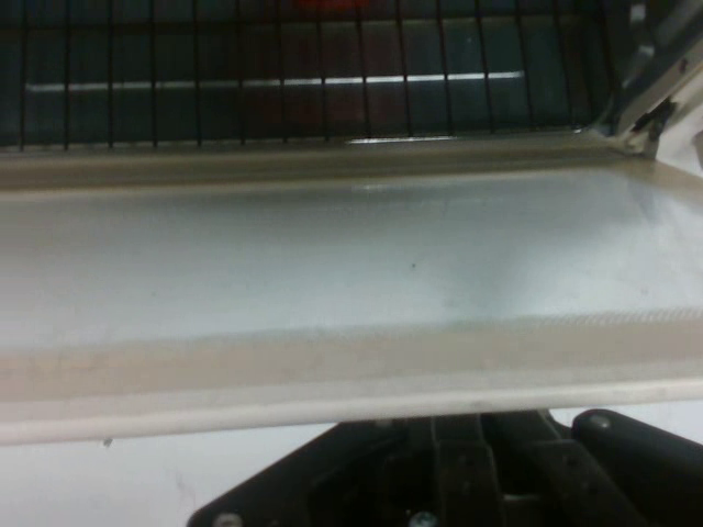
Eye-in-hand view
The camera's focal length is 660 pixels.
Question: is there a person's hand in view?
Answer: no, there's no hand in the photo.

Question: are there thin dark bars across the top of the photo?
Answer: yes, there are

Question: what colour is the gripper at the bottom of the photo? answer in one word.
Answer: black

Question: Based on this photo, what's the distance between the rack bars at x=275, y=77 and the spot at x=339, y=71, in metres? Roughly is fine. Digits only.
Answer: 0.04

